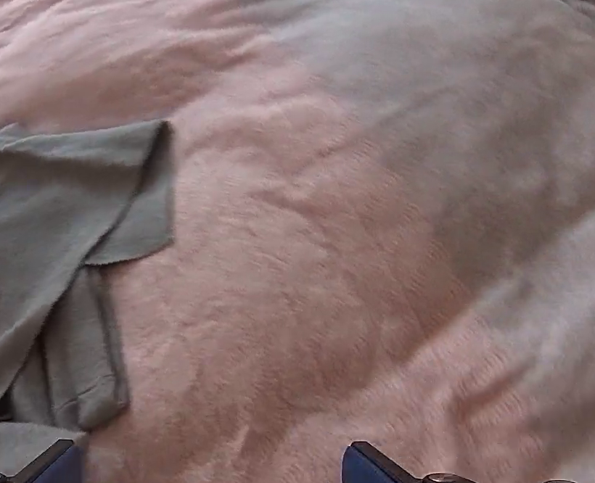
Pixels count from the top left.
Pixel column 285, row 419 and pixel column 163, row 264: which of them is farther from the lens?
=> pixel column 163, row 264
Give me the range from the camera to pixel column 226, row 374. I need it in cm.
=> about 33.3 centimetres
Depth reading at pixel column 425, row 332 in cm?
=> about 31.8 centimetres
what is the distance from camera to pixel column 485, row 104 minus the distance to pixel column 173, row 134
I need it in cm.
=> about -8.4 centimetres
